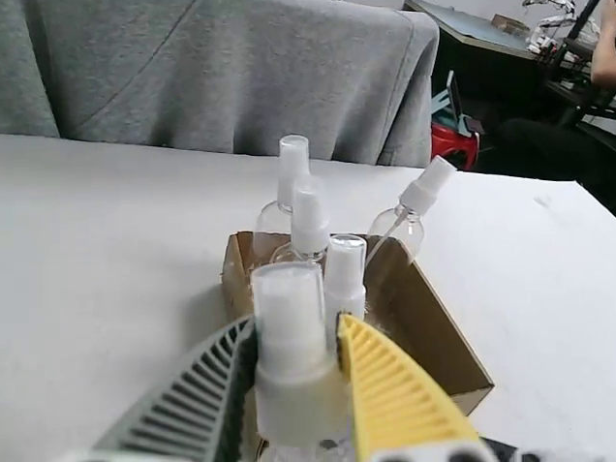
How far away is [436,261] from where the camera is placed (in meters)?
0.446

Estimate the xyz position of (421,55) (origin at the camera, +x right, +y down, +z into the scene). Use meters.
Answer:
(0.127, -0.196, 0.491)

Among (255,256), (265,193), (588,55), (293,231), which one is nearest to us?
(293,231)

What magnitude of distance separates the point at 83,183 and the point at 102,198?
26 millimetres

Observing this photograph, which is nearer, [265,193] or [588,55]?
[265,193]

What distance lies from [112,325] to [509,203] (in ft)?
1.648

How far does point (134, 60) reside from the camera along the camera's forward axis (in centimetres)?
40.3

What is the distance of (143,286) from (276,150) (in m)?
0.239

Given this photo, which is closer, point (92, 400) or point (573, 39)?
point (92, 400)

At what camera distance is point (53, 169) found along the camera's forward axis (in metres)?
0.403

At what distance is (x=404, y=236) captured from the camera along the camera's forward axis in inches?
12.79

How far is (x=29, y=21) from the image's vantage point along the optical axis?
372 mm

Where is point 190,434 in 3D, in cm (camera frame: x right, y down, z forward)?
(-2.2, 3.7, 8.1)

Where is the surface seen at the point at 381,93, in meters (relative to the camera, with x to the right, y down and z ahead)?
(0.083, -0.156, 0.498)

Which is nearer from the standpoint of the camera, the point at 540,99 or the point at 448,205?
the point at 448,205

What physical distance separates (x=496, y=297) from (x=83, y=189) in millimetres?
399

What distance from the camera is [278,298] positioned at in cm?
10.7

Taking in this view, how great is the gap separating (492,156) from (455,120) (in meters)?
0.209

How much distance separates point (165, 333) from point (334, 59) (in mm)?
315

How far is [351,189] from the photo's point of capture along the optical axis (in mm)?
507

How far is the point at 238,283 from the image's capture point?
298 mm

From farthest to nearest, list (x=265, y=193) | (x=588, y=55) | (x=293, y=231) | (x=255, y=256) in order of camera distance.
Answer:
(x=588, y=55) → (x=265, y=193) → (x=255, y=256) → (x=293, y=231)

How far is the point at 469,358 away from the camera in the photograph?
288mm
